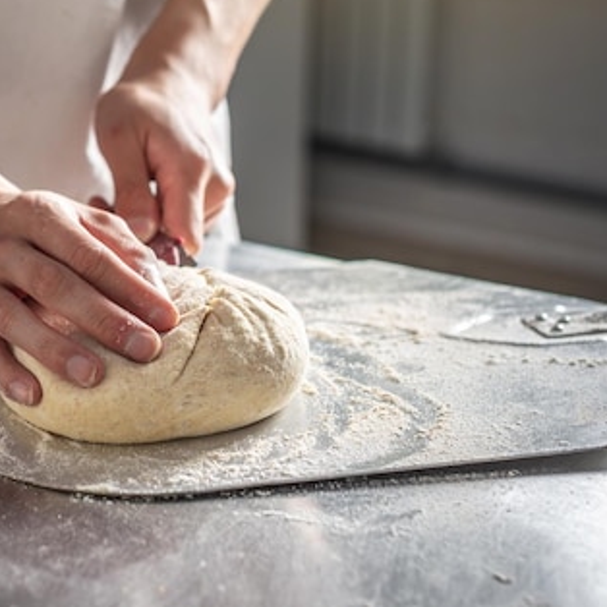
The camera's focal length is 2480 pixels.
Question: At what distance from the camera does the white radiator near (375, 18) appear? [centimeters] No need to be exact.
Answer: 476 cm.

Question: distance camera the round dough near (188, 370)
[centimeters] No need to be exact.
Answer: Roughly 200 cm.

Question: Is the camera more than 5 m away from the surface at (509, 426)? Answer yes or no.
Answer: no

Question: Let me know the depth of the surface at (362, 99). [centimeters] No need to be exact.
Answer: It's about 483 cm away.

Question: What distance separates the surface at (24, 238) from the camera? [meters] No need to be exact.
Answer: Close to 2.00 m.

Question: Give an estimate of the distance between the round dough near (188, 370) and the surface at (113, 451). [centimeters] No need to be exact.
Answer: It's about 10 cm.

